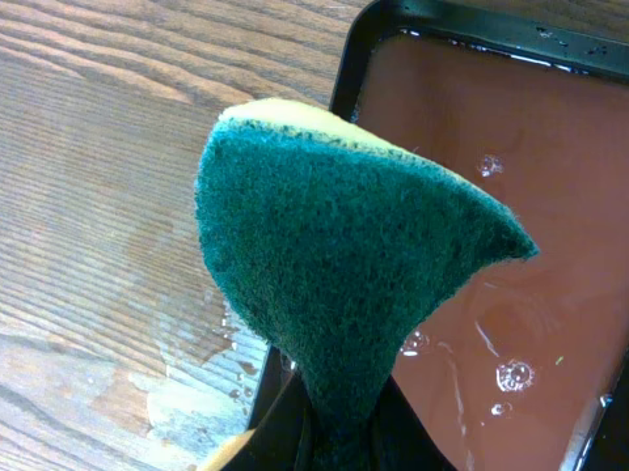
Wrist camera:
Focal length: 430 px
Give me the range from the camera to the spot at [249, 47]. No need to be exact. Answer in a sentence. The distance from the camera to the spot at [249, 47] is 25 cm.
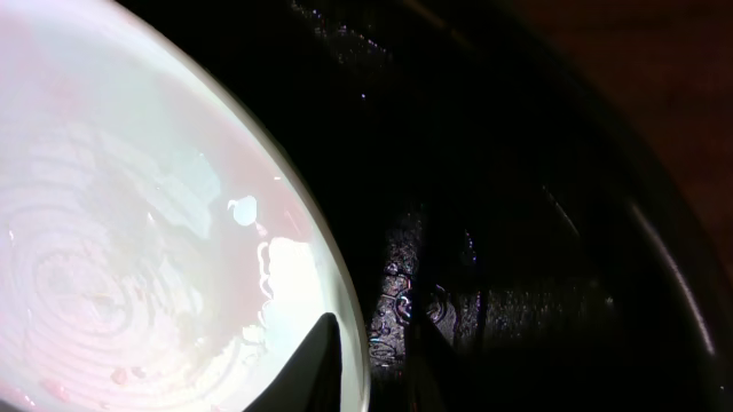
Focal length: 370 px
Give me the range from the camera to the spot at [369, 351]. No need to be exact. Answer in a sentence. The distance from the camera to the spot at [369, 351] is 11 cm.
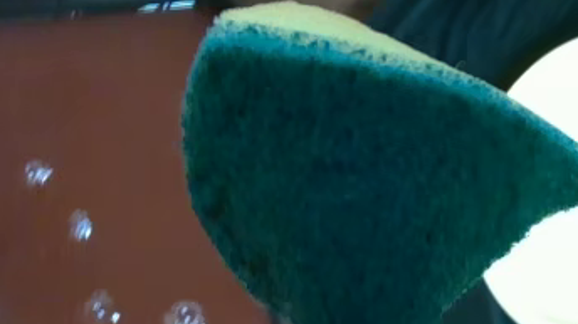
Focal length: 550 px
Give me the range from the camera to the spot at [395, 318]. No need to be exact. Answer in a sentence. The distance from the camera to the spot at [395, 318] is 7 cm.
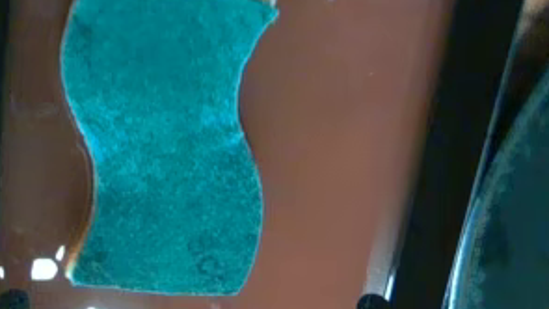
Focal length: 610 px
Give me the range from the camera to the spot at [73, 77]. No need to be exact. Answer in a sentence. The distance from the camera to the spot at [73, 77] is 20 cm.
